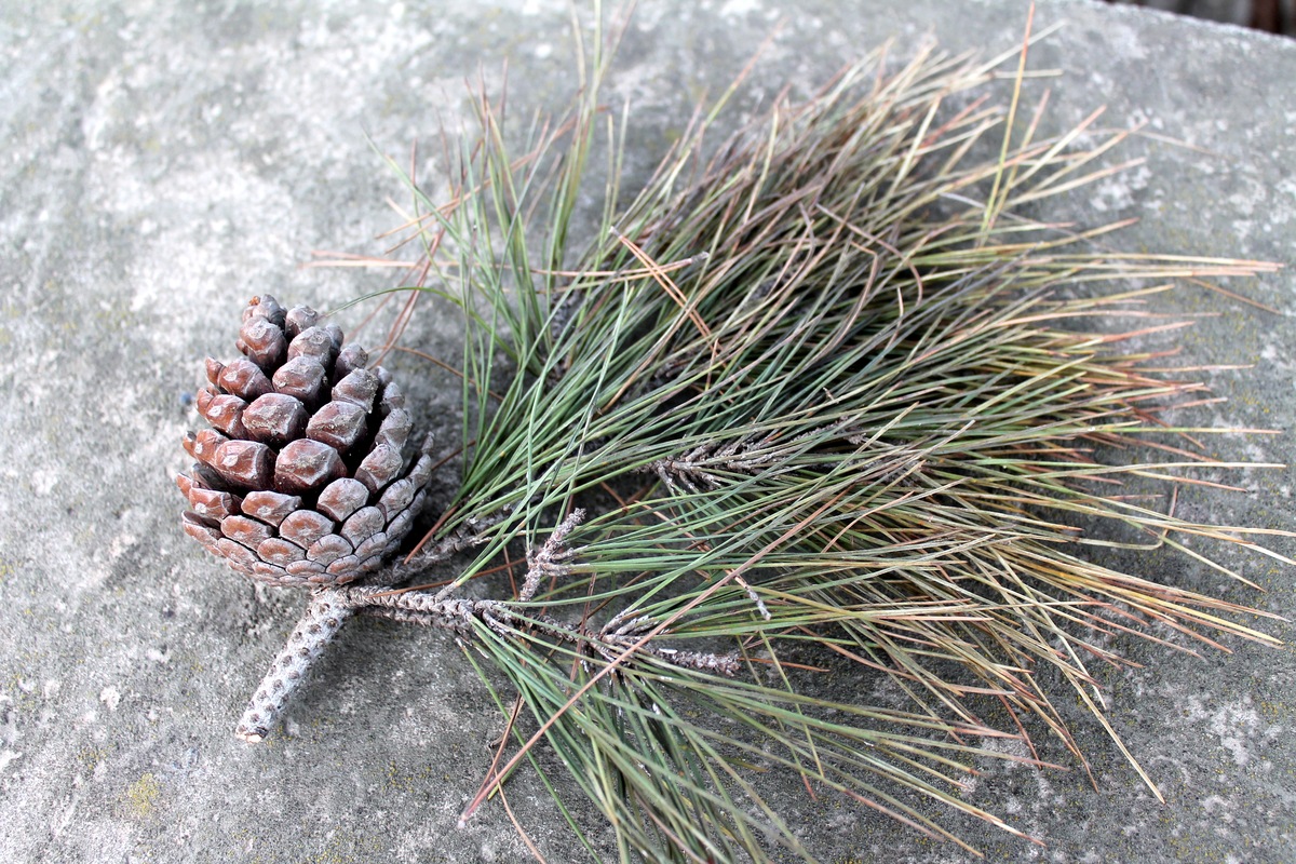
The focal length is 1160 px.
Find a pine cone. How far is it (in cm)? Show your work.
Position in the image: (300, 455)
Edge pixels: (272, 297), (319, 584)
Size in the image = √((319 − 272)² + (584 − 297)²) = 291 px
Real size ≈ 9.3 cm
Depth = focal length × real size ÷ size in the image = 1160 × 9.3 ÷ 291 = 37.1 cm
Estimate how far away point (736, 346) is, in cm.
39.8
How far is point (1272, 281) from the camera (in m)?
0.477
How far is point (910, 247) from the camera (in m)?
0.434
